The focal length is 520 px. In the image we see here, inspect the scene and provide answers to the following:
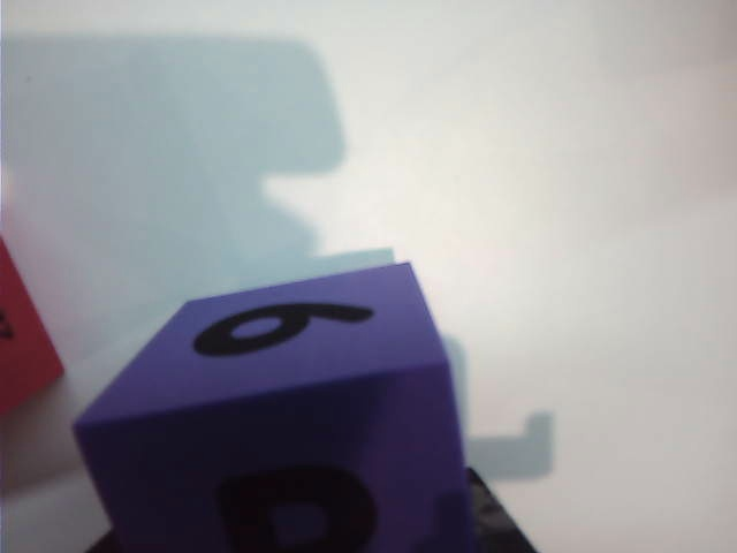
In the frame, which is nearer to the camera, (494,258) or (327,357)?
(327,357)

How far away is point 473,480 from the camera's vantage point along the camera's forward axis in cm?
9.1

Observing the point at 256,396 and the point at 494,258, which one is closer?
the point at 256,396

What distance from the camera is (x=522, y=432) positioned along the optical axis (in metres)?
0.142

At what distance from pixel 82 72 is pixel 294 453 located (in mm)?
99

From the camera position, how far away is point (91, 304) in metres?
0.126

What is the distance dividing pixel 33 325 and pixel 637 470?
0.160 metres

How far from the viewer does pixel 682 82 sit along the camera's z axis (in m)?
0.128

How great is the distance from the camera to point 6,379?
10.7cm

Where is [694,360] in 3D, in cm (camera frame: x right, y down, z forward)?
(8.6, 2.2, 14.2)

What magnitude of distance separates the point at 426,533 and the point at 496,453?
72 millimetres

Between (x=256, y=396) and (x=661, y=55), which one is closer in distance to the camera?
(x=256, y=396)

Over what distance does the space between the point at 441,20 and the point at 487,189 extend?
40mm

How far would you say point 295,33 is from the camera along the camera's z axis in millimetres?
119

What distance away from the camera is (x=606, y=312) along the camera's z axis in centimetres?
13.8

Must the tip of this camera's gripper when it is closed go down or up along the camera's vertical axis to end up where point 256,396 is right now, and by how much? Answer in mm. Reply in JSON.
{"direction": "up", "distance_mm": 23}

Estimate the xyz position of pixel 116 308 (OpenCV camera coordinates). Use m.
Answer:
(-0.063, 0.007, 0.126)

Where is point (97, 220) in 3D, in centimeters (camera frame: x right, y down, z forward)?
(-6.5, -1.3, 12.2)

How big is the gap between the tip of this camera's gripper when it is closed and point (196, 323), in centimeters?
4.0

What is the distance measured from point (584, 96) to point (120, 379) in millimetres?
117

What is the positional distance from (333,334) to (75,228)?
3.04 inches

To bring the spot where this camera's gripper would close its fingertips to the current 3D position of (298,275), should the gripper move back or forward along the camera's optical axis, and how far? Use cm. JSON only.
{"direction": "forward", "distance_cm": 3.4}

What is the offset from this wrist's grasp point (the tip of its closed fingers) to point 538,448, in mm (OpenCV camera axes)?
(53, 9, 48)

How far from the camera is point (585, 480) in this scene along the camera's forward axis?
0.146 m

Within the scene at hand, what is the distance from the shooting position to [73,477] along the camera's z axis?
5.23 inches
